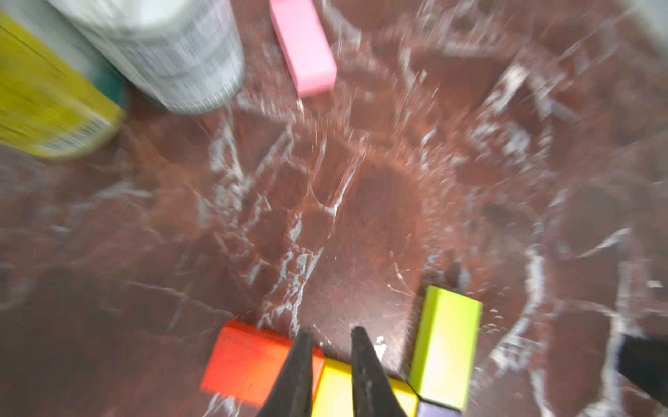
**Question:** How much should the claw move across and up or down to aim at the lime green block at (x=442, y=367)? Give it in m. Just the number. Positive means right and up.
**Answer:** (0.067, -0.058)

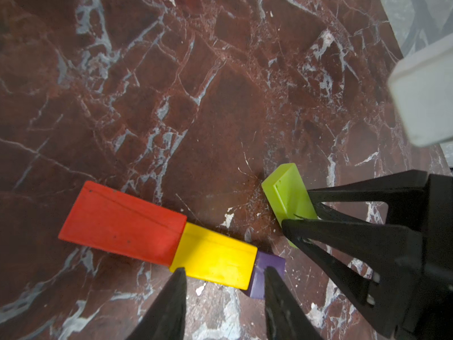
**Question:** How much should the claw move across and up or down to aim at the red block at (x=112, y=222)? Give it in m. Just the number. Positive means right and up.
**Answer:** (-0.062, 0.016)

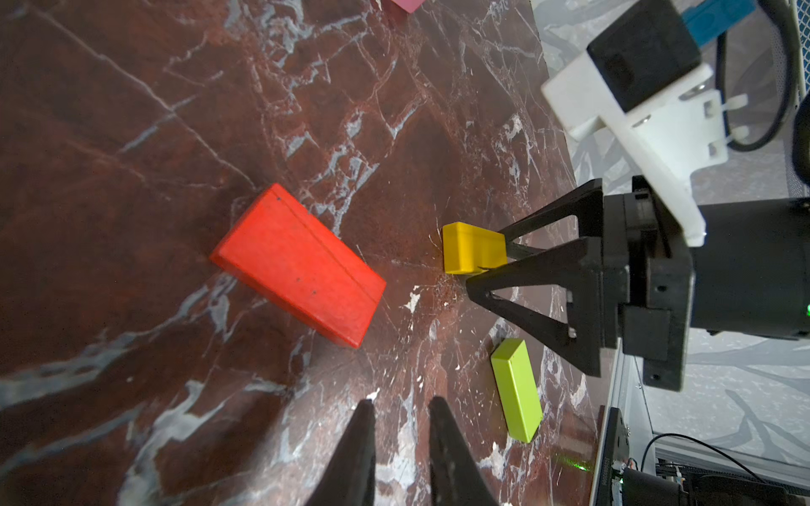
**Question:** How much should the claw move across and up or down to aim at the yellow block at (x=473, y=245)? Give it in m. Just the number. Positive means right and up.
**Answer:** (0.046, 0.009)

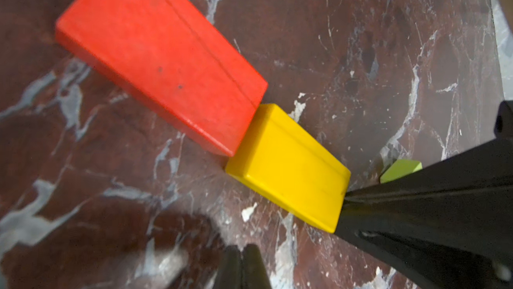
**Question:** How much should the claw move across and up or down to aim at the red block at (x=130, y=26)? Give it in m. Just the number. Positive means right and up.
**Answer:** (-0.030, 0.075)

